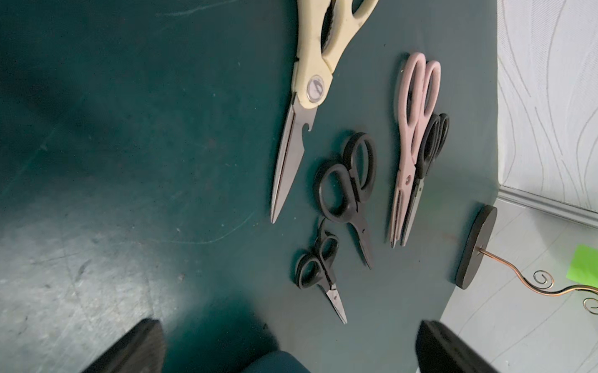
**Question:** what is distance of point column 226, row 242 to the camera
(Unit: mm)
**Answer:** about 171 millimetres

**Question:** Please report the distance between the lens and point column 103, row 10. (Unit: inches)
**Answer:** about 3.9 inches

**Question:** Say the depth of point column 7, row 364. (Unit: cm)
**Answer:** about 11.1 centimetres

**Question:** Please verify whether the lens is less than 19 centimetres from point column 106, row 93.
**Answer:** yes

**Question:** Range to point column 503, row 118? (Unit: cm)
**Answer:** about 58.0 centimetres

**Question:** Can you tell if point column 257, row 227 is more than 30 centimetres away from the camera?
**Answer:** no

